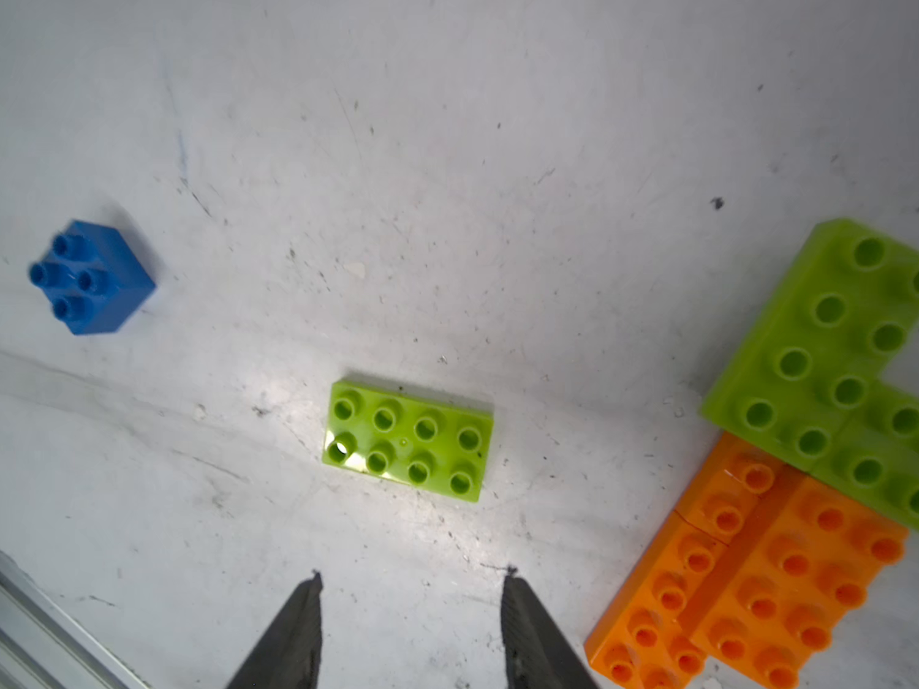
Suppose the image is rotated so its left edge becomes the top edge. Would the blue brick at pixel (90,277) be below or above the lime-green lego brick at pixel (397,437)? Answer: above
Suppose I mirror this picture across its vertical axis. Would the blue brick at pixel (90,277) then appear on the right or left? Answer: right
